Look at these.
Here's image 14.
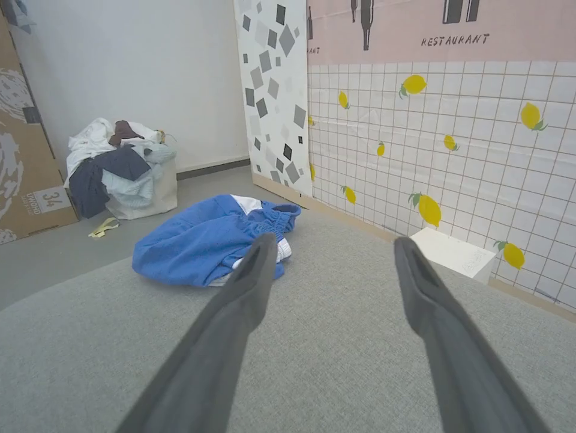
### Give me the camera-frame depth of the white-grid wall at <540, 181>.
61.6 cm, roughly.

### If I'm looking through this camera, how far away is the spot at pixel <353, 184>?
The spot at pixel <353, 184> sits about 113.1 cm away.

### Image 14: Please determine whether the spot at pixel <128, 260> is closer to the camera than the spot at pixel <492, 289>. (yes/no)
No

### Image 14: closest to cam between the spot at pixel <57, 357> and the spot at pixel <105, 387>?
The spot at pixel <105, 387> is closer to the camera.

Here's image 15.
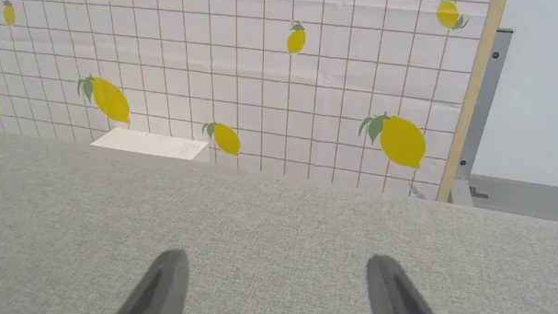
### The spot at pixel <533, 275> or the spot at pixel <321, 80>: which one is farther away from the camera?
The spot at pixel <321, 80> is farther.

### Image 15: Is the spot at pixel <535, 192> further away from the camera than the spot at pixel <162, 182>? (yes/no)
Yes

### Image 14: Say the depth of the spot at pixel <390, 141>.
Maybe 92.5 cm.

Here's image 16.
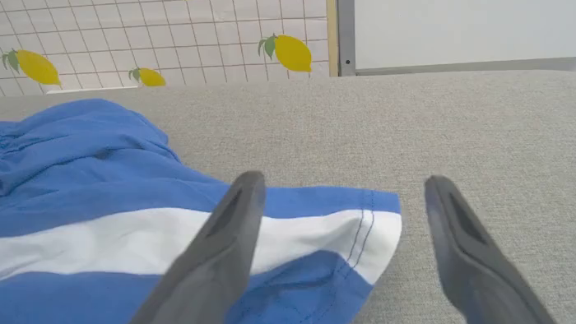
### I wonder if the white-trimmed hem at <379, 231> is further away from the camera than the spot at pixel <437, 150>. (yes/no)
No

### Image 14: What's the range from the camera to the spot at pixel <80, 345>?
Its depth is about 31.7 cm.

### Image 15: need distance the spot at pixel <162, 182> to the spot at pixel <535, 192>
Just about 88.2 cm.

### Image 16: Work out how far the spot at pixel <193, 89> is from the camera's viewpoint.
43.9 cm.

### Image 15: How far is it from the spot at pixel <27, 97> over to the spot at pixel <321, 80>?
Somewhere around 66.5 cm.

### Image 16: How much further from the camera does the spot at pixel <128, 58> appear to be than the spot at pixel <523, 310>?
The spot at pixel <128, 58> is 89.3 cm farther back.

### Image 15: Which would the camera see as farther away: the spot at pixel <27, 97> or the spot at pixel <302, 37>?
The spot at pixel <27, 97> is farther.

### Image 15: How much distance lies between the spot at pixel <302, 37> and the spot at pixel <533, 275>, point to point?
Looks like 61.1 cm.

